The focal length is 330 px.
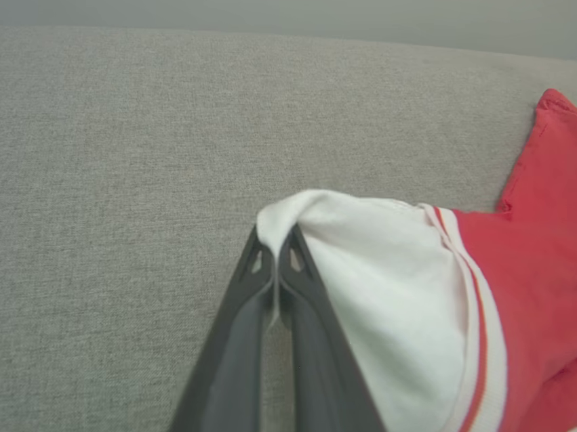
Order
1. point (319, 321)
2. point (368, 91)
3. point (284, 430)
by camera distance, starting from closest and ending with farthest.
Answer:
1. point (319, 321)
2. point (284, 430)
3. point (368, 91)

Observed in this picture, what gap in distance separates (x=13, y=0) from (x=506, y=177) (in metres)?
0.682

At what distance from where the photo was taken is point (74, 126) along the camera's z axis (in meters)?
0.207

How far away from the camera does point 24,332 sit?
0.139 m

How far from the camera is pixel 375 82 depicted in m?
0.306

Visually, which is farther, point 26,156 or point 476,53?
point 476,53

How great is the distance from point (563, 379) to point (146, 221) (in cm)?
23.6

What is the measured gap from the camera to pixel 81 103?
221mm

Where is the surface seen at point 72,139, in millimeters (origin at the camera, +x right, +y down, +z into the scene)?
(-139, -50, 202)

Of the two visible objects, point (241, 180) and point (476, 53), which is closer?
point (241, 180)

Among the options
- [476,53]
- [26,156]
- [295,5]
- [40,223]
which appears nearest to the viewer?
[40,223]

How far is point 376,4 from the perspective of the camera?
538 mm

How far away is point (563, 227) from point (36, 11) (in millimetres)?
704

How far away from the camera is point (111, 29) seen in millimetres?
299

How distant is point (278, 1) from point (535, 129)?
41.0cm

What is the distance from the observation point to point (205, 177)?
0.666 ft

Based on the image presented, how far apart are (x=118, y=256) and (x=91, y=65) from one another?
182 mm

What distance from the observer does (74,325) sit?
0.475 feet

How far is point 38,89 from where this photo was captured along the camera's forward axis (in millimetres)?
224

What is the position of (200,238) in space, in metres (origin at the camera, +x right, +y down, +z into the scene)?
(-0.048, 0.012, 0.179)

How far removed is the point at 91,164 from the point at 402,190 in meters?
0.201

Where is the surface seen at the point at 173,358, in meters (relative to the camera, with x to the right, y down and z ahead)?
(-0.052, 0.065, 0.147)

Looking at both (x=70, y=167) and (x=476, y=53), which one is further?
(x=476, y=53)
